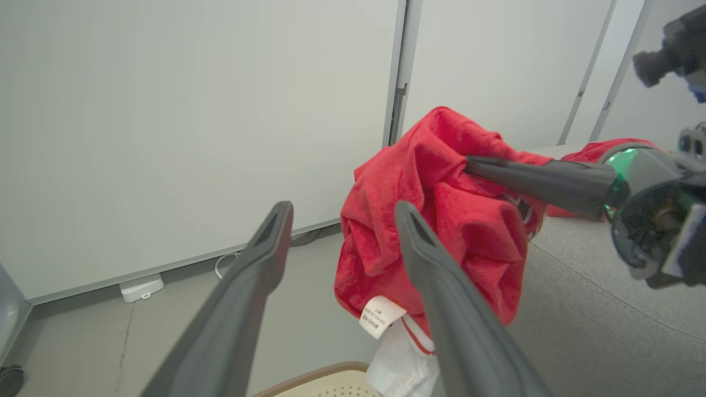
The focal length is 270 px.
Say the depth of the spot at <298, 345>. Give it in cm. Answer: About 58.9cm from the camera.
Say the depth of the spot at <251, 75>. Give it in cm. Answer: About 59.4cm from the camera.
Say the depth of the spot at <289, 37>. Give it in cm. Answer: About 59.6cm from the camera.
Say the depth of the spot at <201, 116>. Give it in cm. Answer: About 57.9cm from the camera.
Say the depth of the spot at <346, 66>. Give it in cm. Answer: About 68.9cm from the camera.
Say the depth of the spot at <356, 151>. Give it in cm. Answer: About 81.9cm from the camera.
